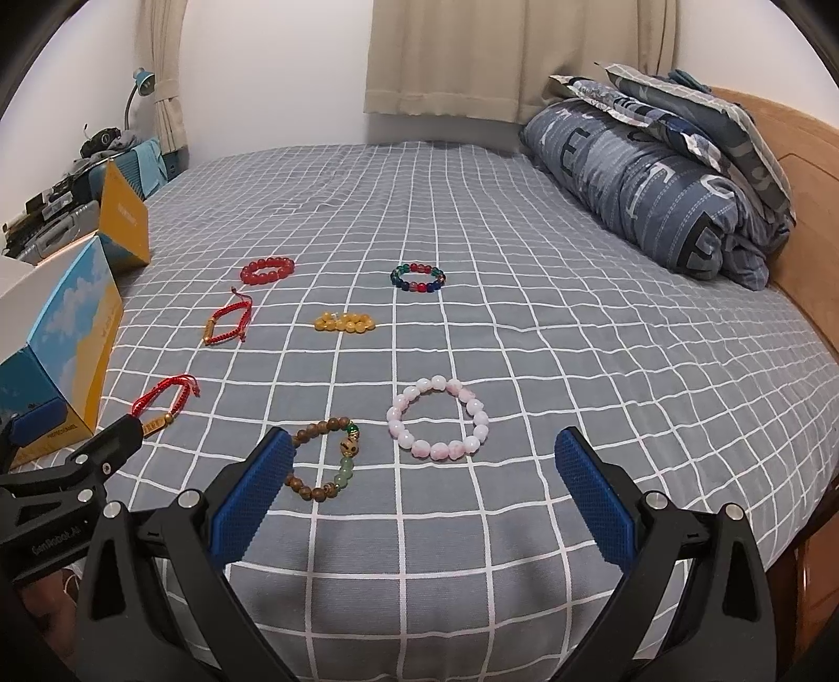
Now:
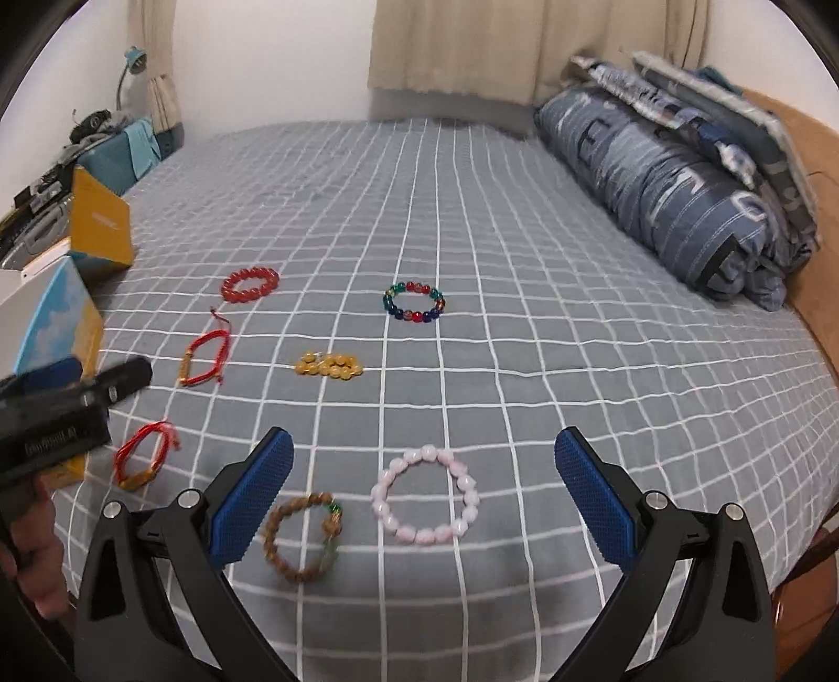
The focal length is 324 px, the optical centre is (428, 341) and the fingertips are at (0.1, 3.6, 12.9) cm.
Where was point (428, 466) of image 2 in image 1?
[438, 394]
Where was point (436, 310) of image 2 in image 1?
[437, 282]
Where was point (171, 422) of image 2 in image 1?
[192, 375]
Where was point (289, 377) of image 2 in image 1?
[308, 333]
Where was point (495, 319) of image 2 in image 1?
[491, 289]
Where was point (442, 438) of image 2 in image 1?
[450, 373]
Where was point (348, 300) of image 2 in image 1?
[359, 278]
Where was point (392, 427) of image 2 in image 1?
[404, 366]
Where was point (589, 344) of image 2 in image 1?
[577, 307]
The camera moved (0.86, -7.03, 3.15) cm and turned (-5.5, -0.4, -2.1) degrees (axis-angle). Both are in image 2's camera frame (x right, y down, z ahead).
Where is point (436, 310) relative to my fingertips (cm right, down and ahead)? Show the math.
In image 1: (437, 282)
Lens distortion: small
With the camera's turn undone = (437, 282) rotated by (5.5, 0.4, 2.1) degrees = (442, 250)
Parallax in y = 250 - 310 = -60 px
Pixels from centre = 250 - 341 = -91 px
Depth = (focal length · move down - pixels from centre · move ahead) / parallax = (324 · (-7.03) - (-91) · 3.15) / (-60) = (-2277.72 - (-286.65)) / (-60) = -1991.07 / (-60) = 33.2 cm
Right of the camera = (x - centre x) · depth / focal length = (436 - 428) · 33.2 / 324 = 0.8 cm
Down from the camera = (y - centre y) · depth / focal length = (310 - 341) · 33.2 / 324 = -3.2 cm
Offset = (right, down, depth) - fingertips = (0.8, -3.2, 33.2) - (0.1, 3.6, 12.9) = (0.7, -6.8, 20.3) cm
Is that point where the fingertips would close? no
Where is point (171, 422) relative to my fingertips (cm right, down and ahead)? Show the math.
In image 1: (192, 375)
Lens distortion: too large to triangulate
Depth ≈ 20.9 cm
Right of the camera ≈ -22.4 cm
Down from the camera ≈ 7.0 cm
Offset = (right, down, depth) - fingertips = (-22.4, 7.0, 20.9) - (0.1, 3.6, 12.9) = (-22.5, 3.4, 8.0) cm
Is that point where the fingertips would close? no
